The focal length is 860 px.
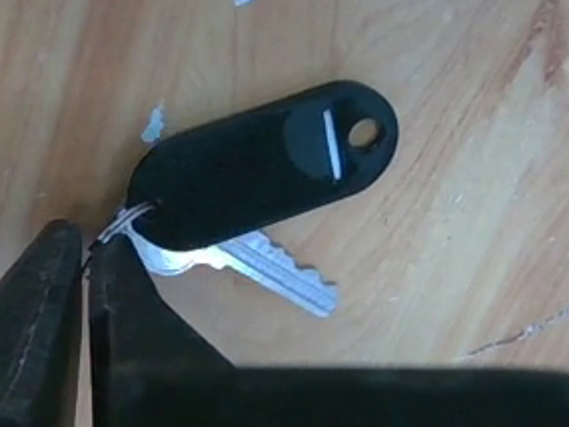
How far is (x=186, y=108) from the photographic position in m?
0.14

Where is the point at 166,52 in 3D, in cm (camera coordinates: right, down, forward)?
(-1.9, -2.6, 13.5)

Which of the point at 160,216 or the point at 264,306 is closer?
the point at 160,216

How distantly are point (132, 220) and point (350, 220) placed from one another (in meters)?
0.04

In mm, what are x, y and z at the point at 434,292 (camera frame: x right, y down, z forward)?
(29, 16, 185)

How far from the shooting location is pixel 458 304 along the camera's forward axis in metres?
0.19

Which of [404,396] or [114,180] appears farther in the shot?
[114,180]

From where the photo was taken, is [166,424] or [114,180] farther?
[114,180]

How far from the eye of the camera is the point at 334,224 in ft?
0.55

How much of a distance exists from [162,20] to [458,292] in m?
0.09

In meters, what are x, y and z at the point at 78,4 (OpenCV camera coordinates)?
(-0.031, -0.032, 0.125)

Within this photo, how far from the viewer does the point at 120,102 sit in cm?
13.7

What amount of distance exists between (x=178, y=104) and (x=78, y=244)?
2.8 centimetres

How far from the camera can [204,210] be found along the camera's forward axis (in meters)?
0.15

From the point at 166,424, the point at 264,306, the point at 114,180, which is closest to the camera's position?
the point at 166,424

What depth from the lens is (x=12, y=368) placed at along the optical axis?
8.5cm

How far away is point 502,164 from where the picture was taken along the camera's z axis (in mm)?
171

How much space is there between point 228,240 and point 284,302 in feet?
0.07

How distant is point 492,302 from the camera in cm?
19.2

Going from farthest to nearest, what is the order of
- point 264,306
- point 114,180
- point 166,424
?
point 264,306 > point 114,180 > point 166,424

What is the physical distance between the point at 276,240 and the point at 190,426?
0.13 metres

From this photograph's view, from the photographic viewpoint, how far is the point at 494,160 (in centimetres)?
17.0
